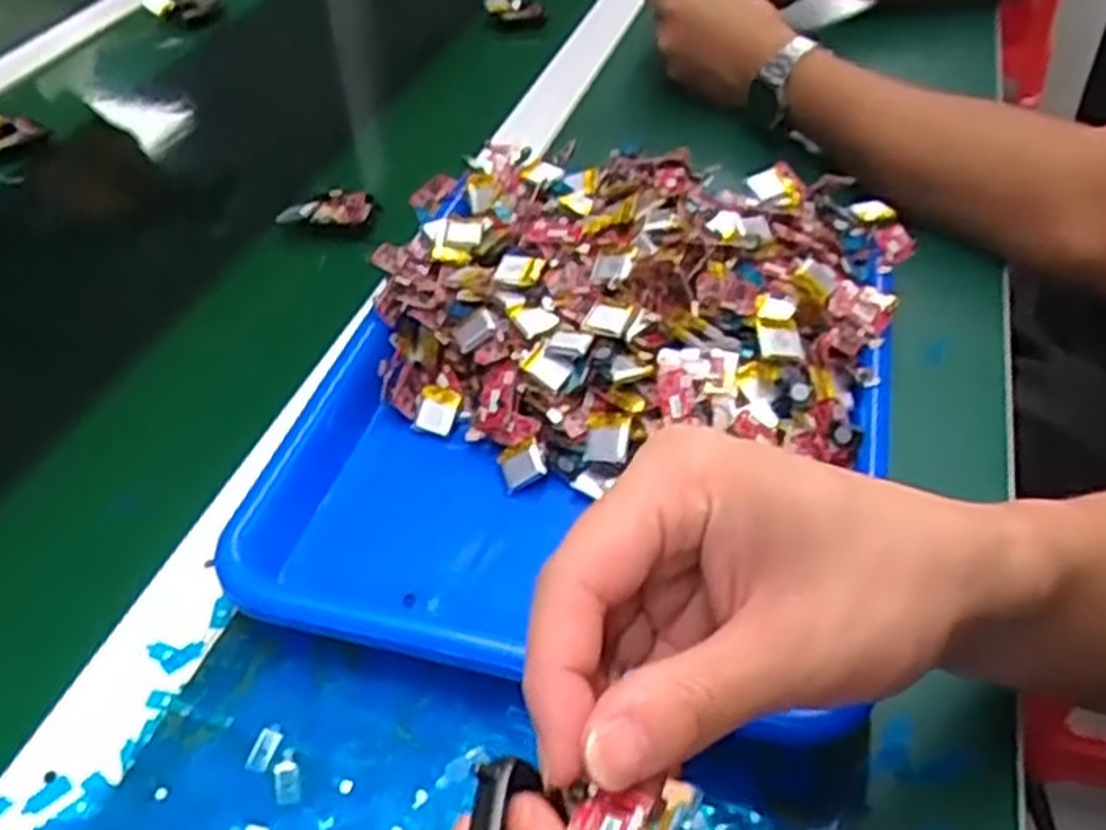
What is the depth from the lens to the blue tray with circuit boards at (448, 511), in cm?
45.0
